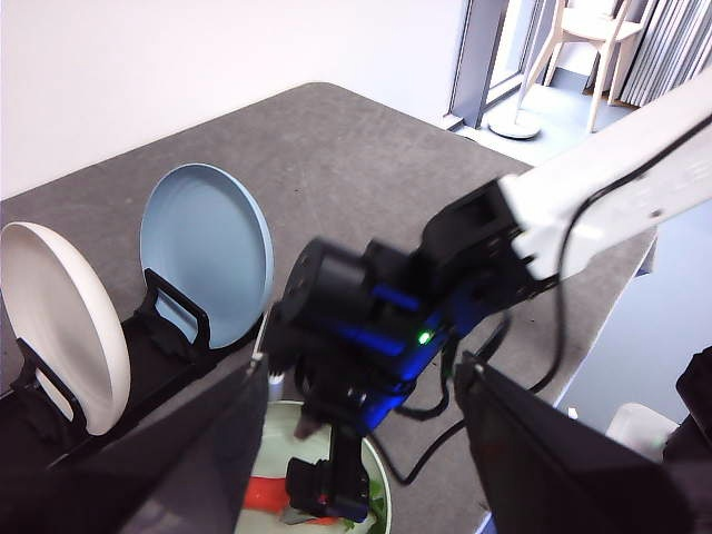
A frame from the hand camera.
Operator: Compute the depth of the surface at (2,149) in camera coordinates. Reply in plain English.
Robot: The camera is separated from the surface at (2,149) by 73.4 centimeters.
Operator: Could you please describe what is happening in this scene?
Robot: A robot arm with a black gripper and glowing lights reaches down over a round, pale dish that holds something red and a bit of green. Nearby, two round plates stand upright in black holders. A pale wooden chair can be seen in the background.
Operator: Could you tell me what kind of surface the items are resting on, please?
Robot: They are on a dark grey tabletop.
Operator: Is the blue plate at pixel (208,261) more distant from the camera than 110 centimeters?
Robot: nope
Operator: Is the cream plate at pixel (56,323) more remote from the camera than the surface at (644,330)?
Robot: nope
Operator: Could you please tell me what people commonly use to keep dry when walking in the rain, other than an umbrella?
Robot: A raincoat
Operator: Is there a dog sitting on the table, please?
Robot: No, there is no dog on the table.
